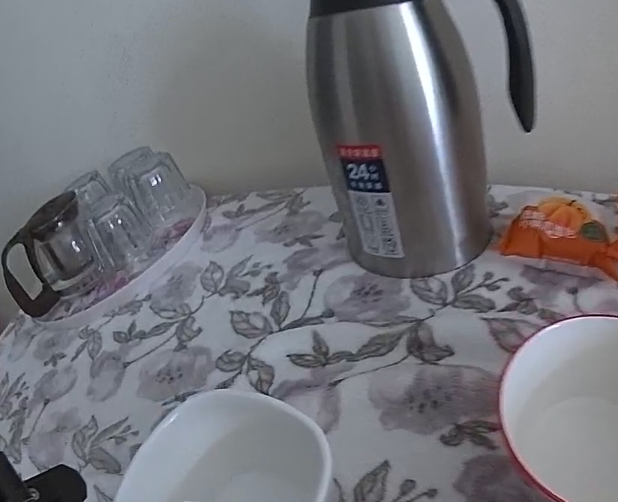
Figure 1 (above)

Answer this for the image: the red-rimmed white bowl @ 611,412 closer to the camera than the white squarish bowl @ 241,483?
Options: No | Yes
Yes

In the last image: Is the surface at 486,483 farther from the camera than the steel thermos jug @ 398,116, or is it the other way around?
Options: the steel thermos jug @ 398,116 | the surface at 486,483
the steel thermos jug @ 398,116

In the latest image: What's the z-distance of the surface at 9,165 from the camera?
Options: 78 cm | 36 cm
78 cm

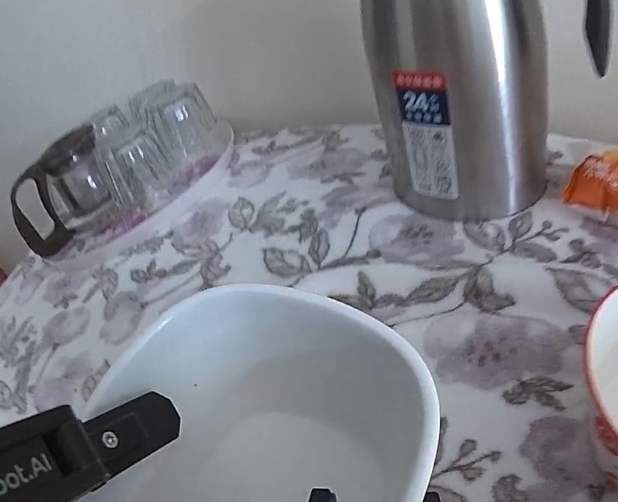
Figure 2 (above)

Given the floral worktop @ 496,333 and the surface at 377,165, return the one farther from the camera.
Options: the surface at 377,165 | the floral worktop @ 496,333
the surface at 377,165

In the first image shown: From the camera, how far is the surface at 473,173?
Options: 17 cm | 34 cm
34 cm

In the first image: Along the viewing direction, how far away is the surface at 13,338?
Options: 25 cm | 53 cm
53 cm

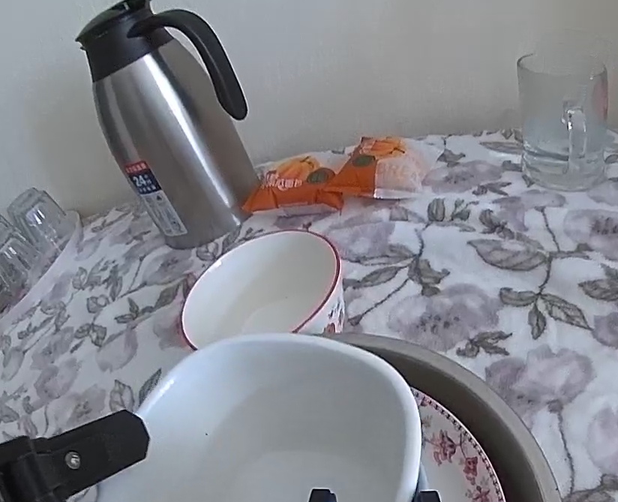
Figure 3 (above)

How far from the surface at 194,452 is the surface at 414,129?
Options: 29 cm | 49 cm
49 cm

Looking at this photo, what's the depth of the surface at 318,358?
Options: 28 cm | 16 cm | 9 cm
16 cm

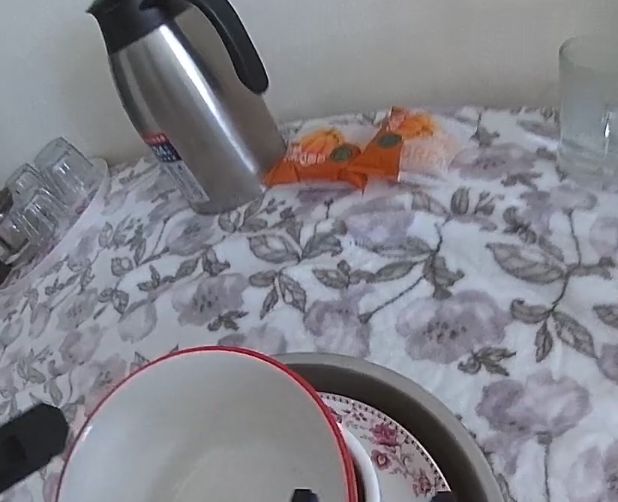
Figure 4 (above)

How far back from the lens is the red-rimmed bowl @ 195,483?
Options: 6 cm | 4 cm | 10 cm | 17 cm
17 cm

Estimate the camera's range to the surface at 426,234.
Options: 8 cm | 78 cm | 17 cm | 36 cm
36 cm

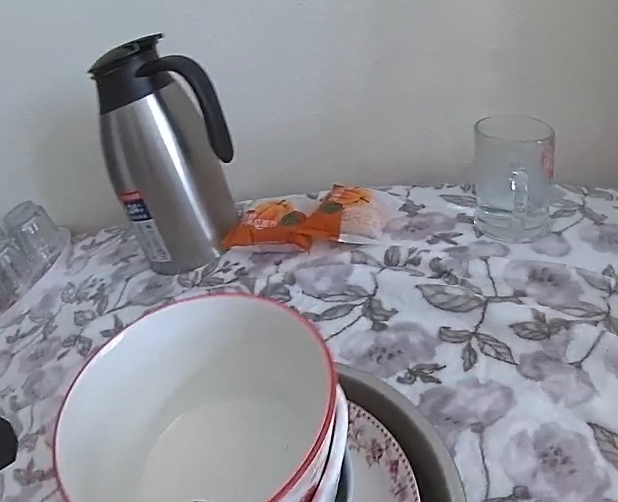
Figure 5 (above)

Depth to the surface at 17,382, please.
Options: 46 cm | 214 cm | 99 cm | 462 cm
46 cm

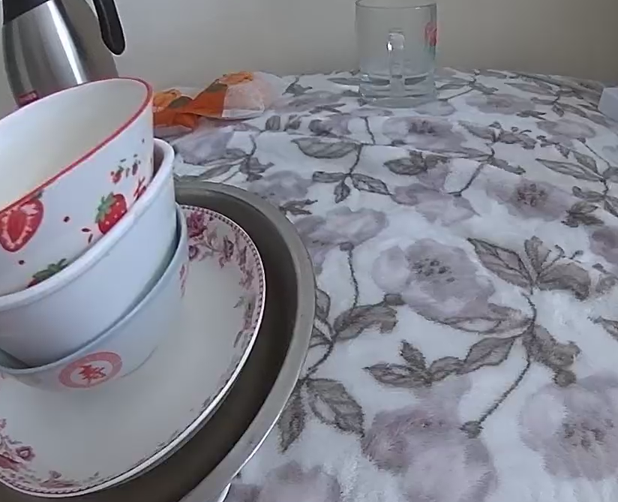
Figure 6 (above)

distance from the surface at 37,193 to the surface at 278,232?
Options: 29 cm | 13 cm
13 cm

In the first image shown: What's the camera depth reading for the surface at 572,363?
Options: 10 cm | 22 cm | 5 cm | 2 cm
22 cm

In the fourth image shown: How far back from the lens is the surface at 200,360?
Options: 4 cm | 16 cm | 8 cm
16 cm

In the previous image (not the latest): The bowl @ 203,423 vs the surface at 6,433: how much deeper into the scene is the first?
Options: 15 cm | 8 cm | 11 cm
8 cm

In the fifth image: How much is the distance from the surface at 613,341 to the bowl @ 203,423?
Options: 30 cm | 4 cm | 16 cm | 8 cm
30 cm

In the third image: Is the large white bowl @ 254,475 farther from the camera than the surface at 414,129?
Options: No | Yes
No

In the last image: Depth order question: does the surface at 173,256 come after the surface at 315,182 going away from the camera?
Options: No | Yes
No

